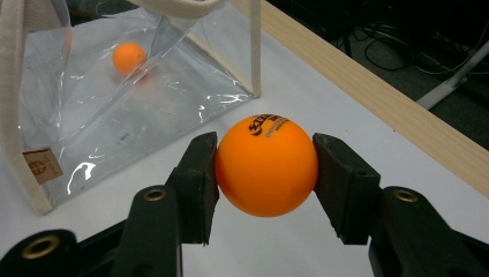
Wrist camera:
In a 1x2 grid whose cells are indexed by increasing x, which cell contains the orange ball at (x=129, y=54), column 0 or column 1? Column 0
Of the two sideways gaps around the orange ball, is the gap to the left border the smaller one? Yes
